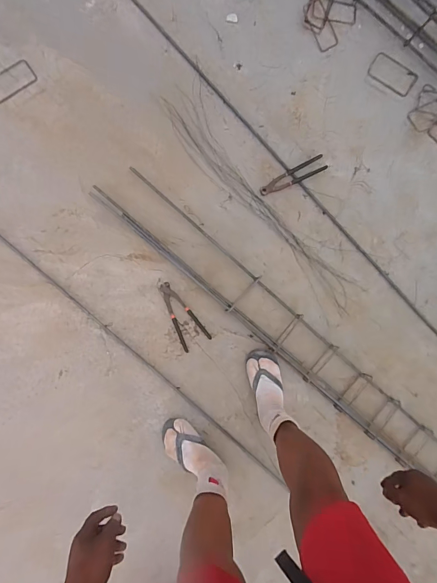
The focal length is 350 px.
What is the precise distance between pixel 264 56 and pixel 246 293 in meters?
0.781

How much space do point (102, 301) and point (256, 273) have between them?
49.7 centimetres

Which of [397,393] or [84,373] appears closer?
[84,373]

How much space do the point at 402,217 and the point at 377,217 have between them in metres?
0.095

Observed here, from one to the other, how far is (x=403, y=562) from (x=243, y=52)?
1806 millimetres

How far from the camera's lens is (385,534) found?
46.80 inches

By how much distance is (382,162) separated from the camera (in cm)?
117.0

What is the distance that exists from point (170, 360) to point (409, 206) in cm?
96.4

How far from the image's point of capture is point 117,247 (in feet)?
3.553

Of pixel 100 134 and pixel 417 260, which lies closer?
pixel 100 134

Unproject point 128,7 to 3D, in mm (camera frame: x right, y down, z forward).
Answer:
(-285, -895, 1091)

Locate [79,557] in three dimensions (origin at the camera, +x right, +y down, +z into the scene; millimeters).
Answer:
(-187, 357, 465)

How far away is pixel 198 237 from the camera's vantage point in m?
1.100

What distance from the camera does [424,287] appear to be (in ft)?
4.003

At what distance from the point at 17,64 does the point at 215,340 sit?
1.048 m

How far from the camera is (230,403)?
112.5cm

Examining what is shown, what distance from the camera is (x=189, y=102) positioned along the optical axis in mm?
1109

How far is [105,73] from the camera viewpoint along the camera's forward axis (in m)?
1.077

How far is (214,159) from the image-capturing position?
1.125m

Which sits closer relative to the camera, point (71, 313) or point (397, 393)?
point (71, 313)

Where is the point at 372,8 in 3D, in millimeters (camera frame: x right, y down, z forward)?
(524, -960, 1172)
